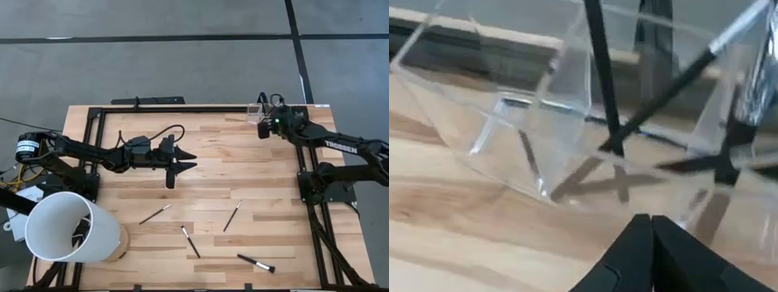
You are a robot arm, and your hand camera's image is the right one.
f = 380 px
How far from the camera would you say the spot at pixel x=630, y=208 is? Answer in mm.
Close to 196 millimeters.
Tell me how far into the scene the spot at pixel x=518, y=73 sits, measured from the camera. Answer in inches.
9.4 inches, roughly.
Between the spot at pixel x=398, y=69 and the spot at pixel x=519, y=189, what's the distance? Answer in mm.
110 millimeters
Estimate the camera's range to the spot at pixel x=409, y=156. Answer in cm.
Approximately 22.2 centimeters.
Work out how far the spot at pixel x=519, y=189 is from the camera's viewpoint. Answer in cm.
Roughly 21.1 centimeters from the viewpoint.
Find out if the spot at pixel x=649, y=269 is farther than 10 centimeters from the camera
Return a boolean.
False
